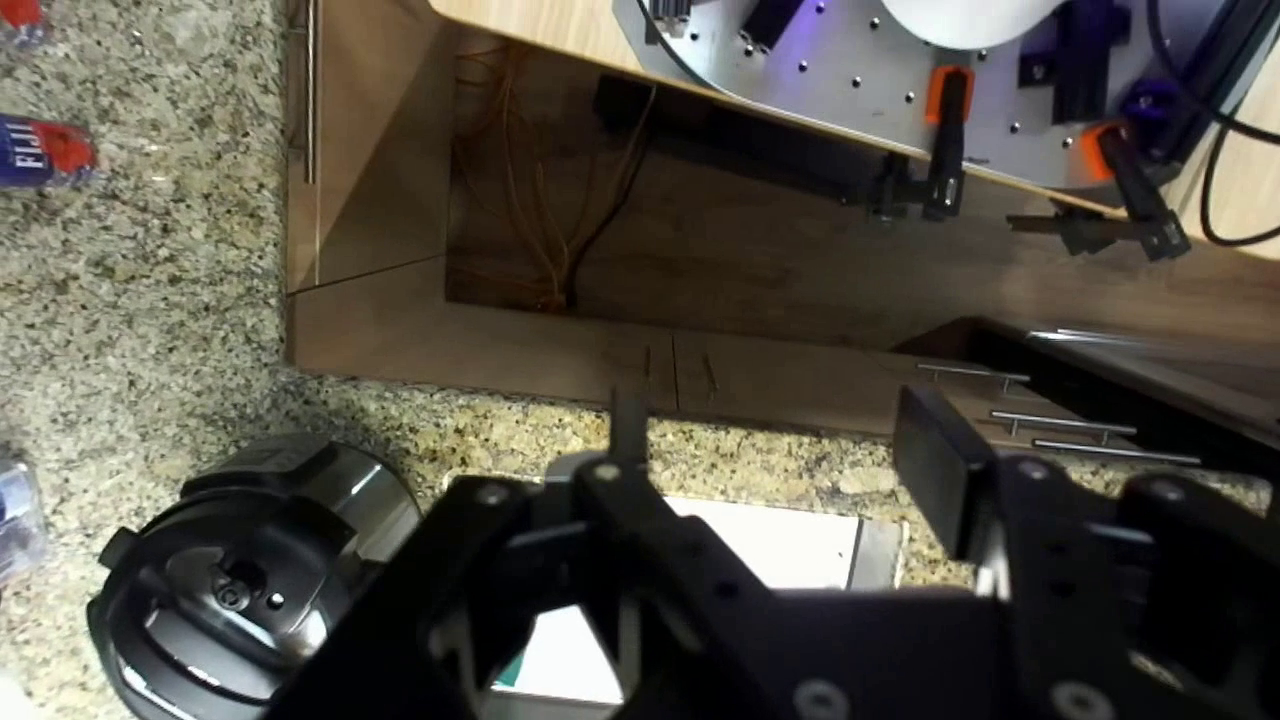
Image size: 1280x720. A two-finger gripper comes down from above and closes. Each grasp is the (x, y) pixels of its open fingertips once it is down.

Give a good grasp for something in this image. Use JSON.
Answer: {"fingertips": [[918, 142], [968, 146]]}

